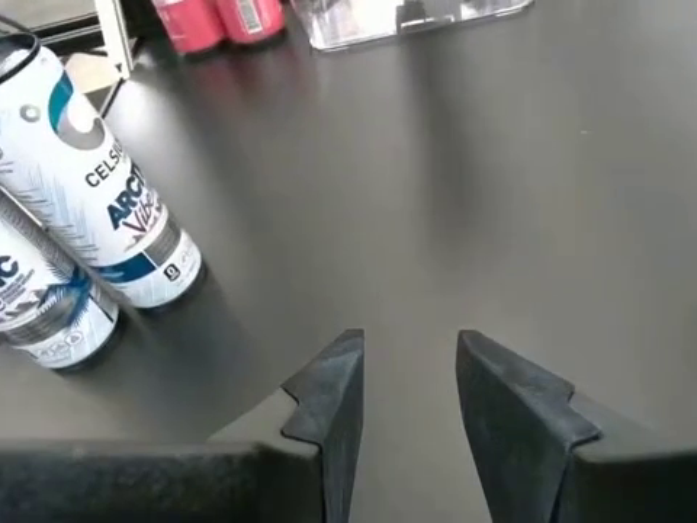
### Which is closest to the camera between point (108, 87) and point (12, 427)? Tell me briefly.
Depth-wise, of point (108, 87) and point (12, 427), the nearer is point (12, 427).

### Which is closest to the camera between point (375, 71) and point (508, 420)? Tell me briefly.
Depth-wise, of point (375, 71) and point (508, 420), the nearer is point (508, 420).

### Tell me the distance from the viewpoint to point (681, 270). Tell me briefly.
The z-distance from the camera to point (681, 270) is 23.9 centimeters.

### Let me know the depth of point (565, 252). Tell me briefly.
The distance between the lens and point (565, 252) is 26.3 centimeters.

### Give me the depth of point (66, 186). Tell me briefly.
The camera sees point (66, 186) at a depth of 22.9 centimeters.

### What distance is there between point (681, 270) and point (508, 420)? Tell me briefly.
A straight line from point (681, 270) to point (508, 420) would be 22.3 centimeters long.

